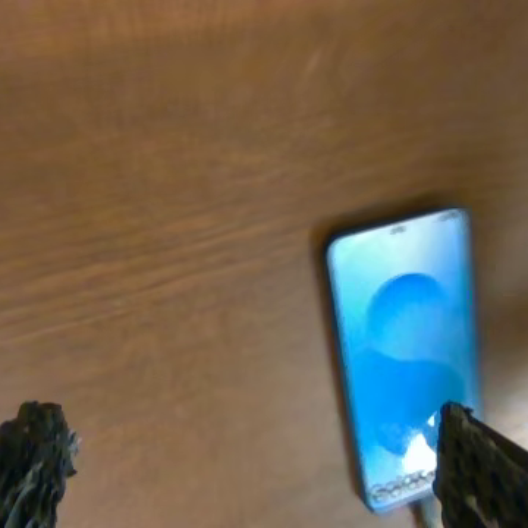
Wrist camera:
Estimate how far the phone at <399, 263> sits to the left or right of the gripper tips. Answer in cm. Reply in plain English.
The side-to-side move that centers the gripper on the phone at <399, 263> is 6.8 centimetres to the right.

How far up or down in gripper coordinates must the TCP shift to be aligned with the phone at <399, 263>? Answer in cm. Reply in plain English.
In gripper coordinates, the vertical correction needed to align with the phone at <399, 263> is 3.0 centimetres down.

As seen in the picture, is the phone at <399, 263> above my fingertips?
Yes.

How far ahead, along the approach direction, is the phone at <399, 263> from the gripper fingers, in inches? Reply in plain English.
In the gripper's forward direction, the gap from the tips to the phone at <399, 263> measures 5.5 inches.

